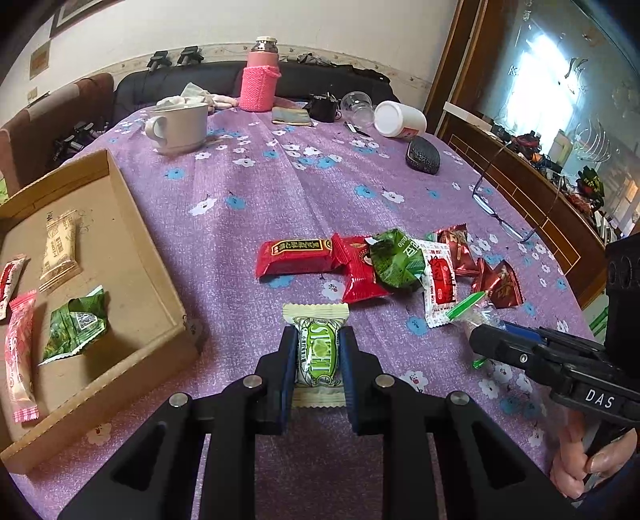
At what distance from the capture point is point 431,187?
34.2 centimetres

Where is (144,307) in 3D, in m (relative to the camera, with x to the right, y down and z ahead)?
(-0.115, 0.025, 0.131)

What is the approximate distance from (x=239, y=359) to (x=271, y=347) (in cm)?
2.0

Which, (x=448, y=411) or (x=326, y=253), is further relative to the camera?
(x=326, y=253)

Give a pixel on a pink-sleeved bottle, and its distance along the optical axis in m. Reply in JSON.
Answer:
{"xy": [260, 84], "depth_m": 0.410}

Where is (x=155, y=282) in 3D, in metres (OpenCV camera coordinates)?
(-0.108, 0.009, 0.138)

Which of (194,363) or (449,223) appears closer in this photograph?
(194,363)

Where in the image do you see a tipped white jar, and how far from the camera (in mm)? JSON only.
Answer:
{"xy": [400, 119], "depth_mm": 428}

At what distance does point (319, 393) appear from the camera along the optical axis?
0.343ft

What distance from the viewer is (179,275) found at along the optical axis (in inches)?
6.17

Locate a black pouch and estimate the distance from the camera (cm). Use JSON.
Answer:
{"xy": [422, 154], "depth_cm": 36.0}

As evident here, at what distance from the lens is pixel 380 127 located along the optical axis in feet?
1.562

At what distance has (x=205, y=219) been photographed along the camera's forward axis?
0.640 feet

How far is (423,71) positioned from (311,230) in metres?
1.985

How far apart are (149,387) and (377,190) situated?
0.994 ft

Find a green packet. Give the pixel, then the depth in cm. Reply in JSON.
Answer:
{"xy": [394, 260], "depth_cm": 16.8}

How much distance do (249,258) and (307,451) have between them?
0.451 feet

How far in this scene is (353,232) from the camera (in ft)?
0.746

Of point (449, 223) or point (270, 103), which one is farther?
point (270, 103)

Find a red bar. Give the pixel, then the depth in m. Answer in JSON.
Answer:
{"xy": [294, 254], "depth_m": 0.171}

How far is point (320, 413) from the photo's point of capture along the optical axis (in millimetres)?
117

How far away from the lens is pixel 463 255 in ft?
0.667

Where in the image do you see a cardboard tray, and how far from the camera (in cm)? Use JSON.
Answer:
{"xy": [132, 240], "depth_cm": 16.2}
